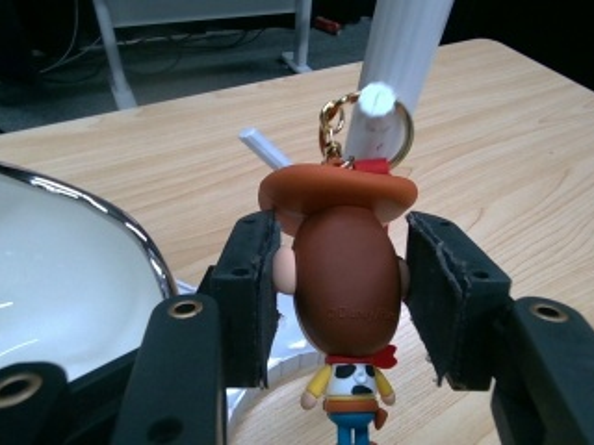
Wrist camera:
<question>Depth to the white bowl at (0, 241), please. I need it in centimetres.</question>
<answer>16.6 centimetres</answer>
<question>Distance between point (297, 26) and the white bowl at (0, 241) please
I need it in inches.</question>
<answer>68.0 inches</answer>
